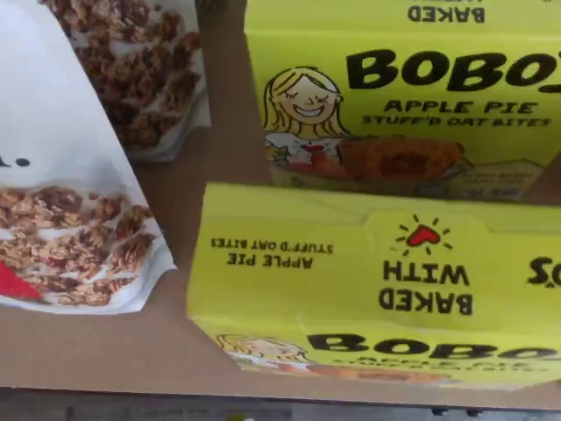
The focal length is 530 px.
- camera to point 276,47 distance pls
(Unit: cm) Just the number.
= 21.3
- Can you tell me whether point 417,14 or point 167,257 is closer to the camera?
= point 417,14
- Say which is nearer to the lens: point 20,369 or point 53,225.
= point 53,225
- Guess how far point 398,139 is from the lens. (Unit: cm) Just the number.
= 27.0
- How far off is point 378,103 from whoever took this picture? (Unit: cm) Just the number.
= 24.3
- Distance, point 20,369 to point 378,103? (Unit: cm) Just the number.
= 26.0
